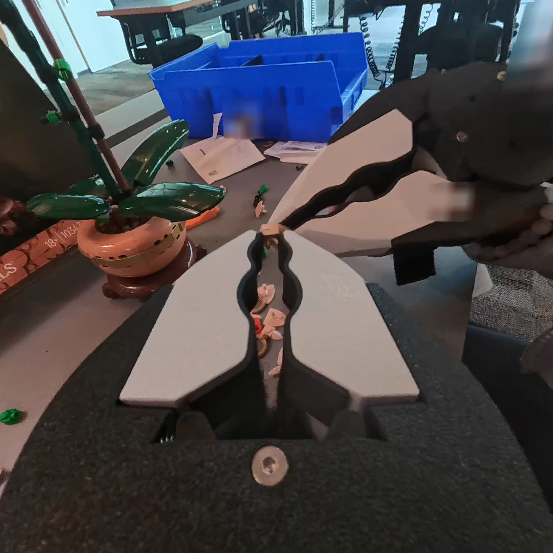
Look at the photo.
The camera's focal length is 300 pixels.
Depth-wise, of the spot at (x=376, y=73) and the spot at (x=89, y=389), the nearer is the spot at (x=89, y=389).
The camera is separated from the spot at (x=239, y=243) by 5 inches.
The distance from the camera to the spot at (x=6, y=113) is 9 inches.
